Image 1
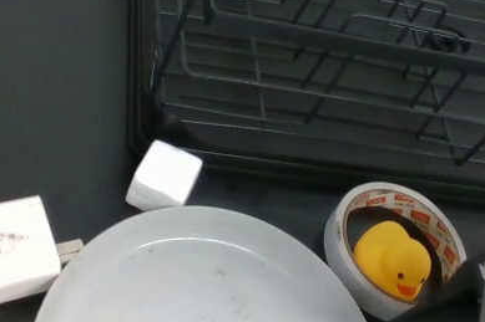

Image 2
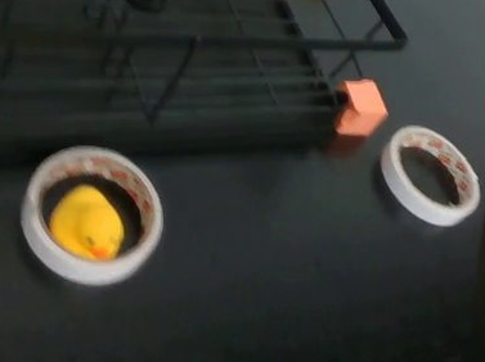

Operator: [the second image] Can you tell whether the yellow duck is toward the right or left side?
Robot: Left
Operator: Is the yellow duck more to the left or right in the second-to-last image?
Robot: Right
